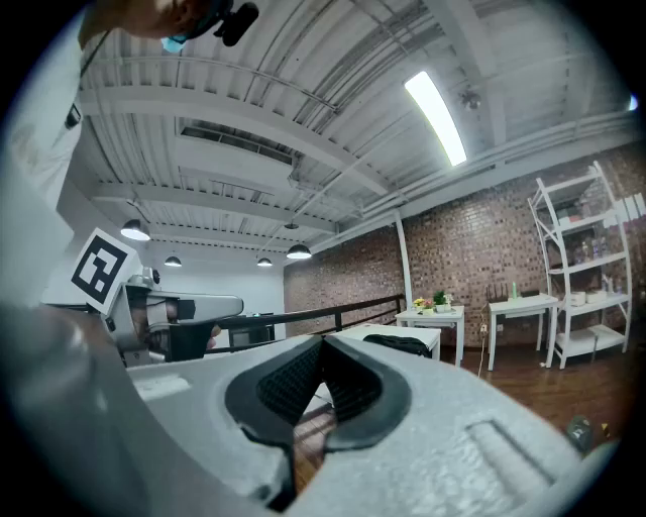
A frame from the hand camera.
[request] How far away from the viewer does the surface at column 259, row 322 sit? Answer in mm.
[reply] Approx. 1101 millimeters.
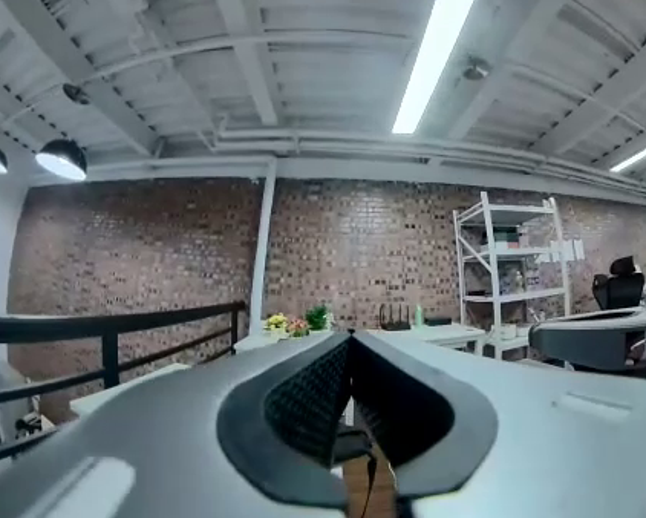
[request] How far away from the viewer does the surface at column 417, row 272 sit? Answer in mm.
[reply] Approx. 2419 millimeters.
